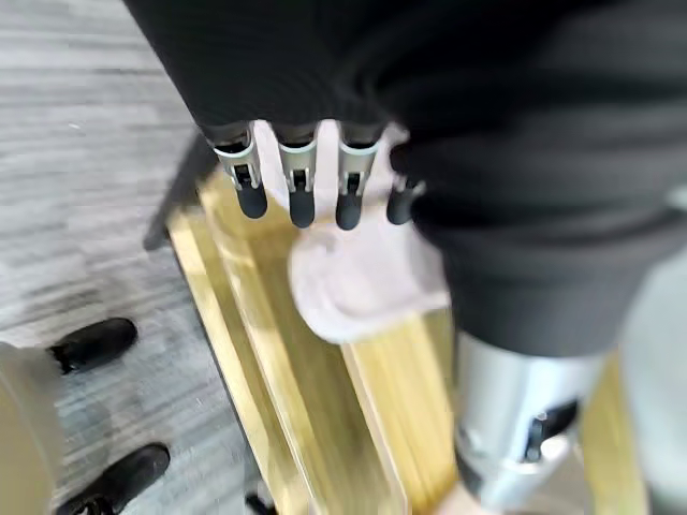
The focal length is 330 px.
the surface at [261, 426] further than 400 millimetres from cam Yes
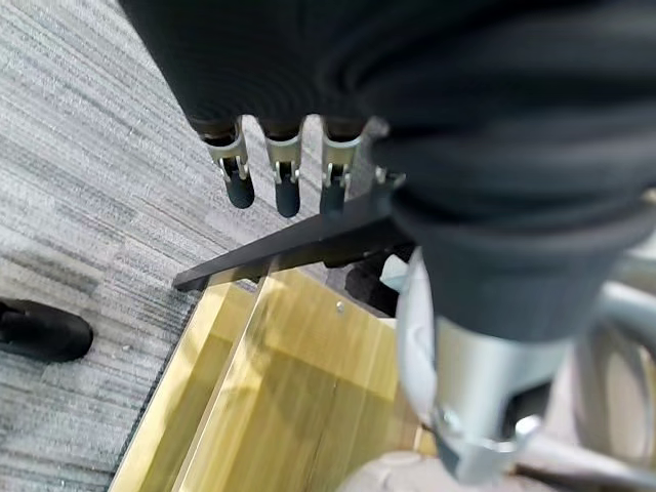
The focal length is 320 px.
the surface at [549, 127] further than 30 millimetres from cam Yes
